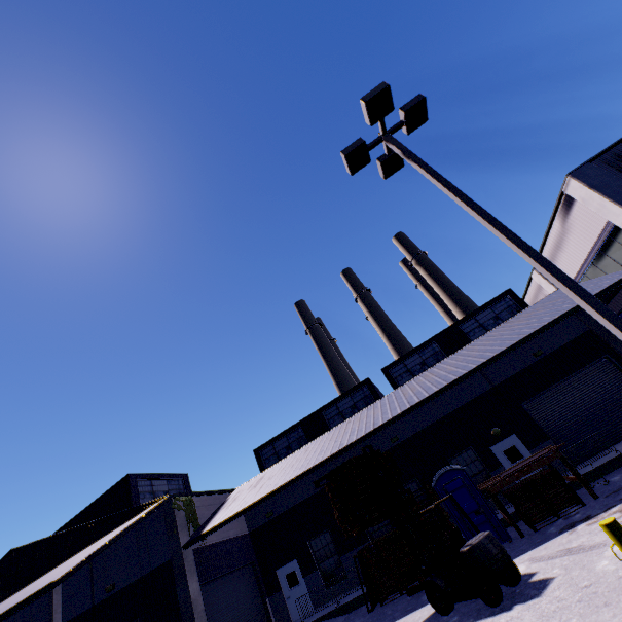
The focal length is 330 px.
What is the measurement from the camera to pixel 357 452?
20129 mm

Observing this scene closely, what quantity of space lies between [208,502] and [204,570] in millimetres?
3523

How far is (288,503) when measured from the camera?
20.4 metres

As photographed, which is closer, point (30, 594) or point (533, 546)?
point (533, 546)

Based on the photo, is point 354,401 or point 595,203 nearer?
point 595,203

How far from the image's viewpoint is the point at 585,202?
14508mm

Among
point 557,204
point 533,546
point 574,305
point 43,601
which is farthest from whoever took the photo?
point 43,601

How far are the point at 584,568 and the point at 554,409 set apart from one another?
506 inches

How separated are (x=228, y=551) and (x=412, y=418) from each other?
13.0m

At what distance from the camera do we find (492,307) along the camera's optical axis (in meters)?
23.7

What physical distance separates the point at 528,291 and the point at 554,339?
616cm

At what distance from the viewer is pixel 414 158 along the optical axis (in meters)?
7.95

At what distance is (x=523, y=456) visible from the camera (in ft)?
55.9

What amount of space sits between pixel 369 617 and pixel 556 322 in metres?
13.7

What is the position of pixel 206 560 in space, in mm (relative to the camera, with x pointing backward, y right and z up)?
(-16525, -5373, -12834)

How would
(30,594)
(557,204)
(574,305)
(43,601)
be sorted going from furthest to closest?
1. (43,601)
2. (557,204)
3. (574,305)
4. (30,594)

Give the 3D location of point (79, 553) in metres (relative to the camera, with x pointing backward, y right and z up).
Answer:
(-16.29, -11.69, -12.30)

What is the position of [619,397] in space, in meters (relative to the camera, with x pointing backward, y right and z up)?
(-16.73, 15.70, -4.44)

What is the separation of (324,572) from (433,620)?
12005 mm

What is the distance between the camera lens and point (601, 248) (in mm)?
15655

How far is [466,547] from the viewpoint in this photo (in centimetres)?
788

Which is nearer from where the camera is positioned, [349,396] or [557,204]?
[557,204]

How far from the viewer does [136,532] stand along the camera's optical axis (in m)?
17.0
